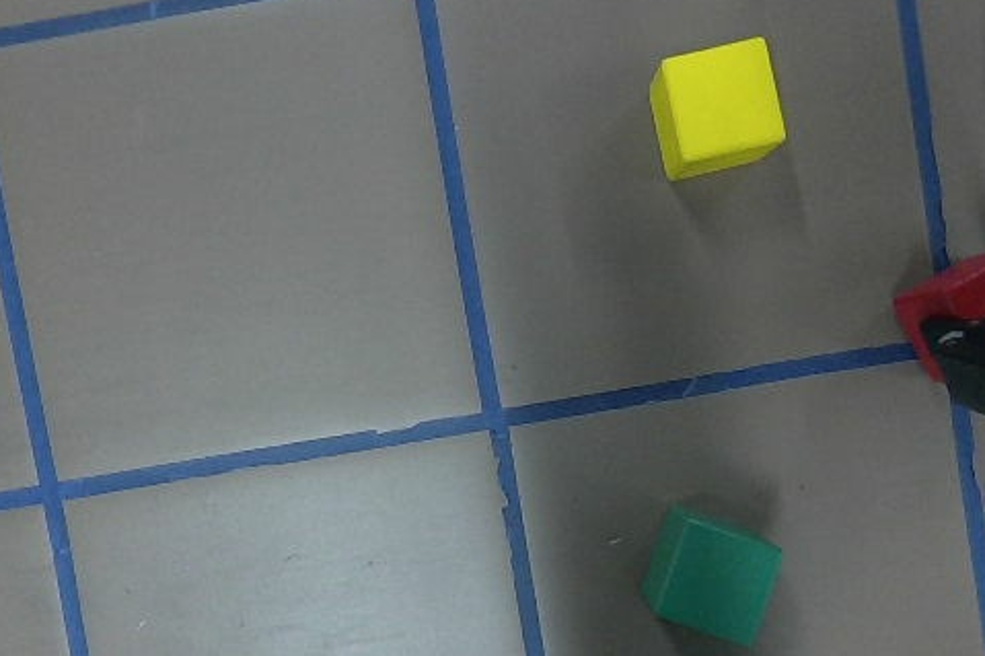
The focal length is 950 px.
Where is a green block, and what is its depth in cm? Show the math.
Position in the image: (712, 576)
Edge pixels: (654, 556), (767, 595)
Apparent size = sqrt((767 - 654)**2 + (595 - 556)**2) = 120 px
Real size ~ 5.6 cm
Distance from the camera = focal length * real size / apparent size = 950 * 5.6 / 120 = 44.3 cm
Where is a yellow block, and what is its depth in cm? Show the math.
Position in the image: (716, 103)
Edge pixels: (656, 123), (776, 94)
Apparent size = sqrt((776 - 656)**2 + (123 - 94)**2) = 123 px
Real size ~ 5.7 cm
Distance from the camera = focal length * real size / apparent size = 950 * 5.7 / 123 = 44.0 cm
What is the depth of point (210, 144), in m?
0.496
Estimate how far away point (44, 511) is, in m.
0.506
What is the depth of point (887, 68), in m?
0.490
